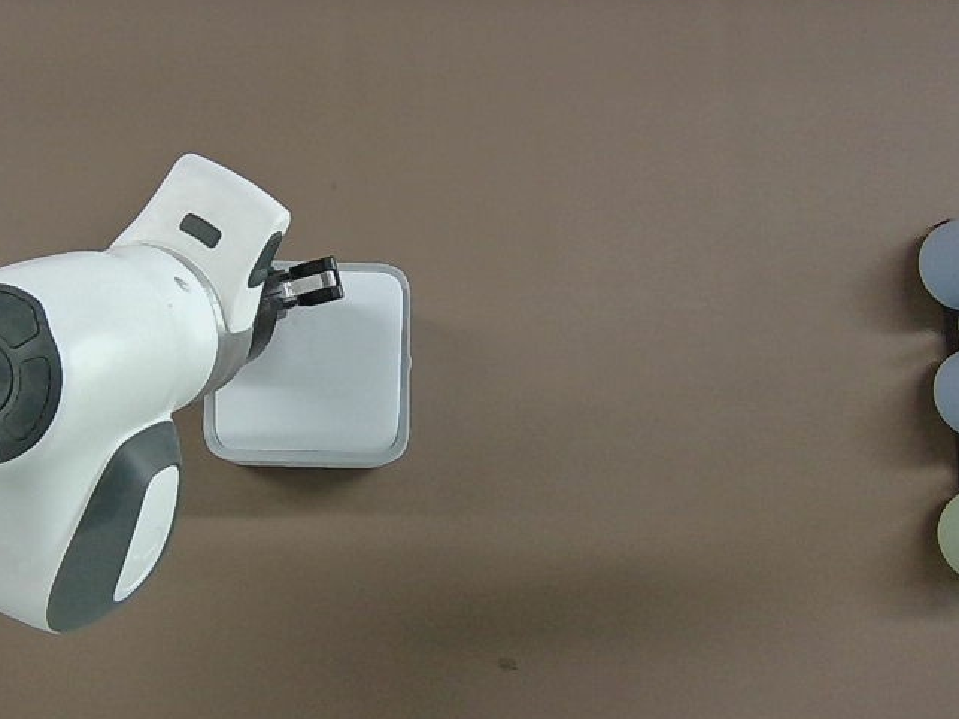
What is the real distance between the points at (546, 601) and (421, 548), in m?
0.114
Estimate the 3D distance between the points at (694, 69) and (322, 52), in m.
0.336
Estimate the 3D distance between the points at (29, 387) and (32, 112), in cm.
57.2
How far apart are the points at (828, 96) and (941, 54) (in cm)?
11.5
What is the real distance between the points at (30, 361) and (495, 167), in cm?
59.5
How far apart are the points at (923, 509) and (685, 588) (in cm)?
21.5
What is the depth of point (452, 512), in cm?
86.3
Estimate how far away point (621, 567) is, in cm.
86.2
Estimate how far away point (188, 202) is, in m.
0.529
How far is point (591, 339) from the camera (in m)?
0.887
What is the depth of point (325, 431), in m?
0.751
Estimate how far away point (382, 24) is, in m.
0.927
